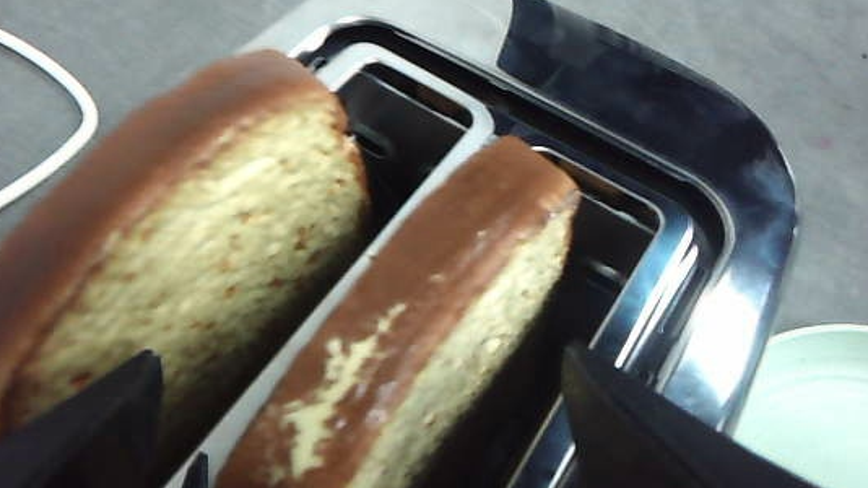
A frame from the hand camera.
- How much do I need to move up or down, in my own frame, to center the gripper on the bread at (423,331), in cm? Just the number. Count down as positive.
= -0.9
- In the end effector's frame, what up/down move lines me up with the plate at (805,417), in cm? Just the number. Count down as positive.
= 14.7
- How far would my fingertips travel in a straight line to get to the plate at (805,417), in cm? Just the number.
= 30.6
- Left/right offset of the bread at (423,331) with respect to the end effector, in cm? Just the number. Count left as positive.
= -0.8
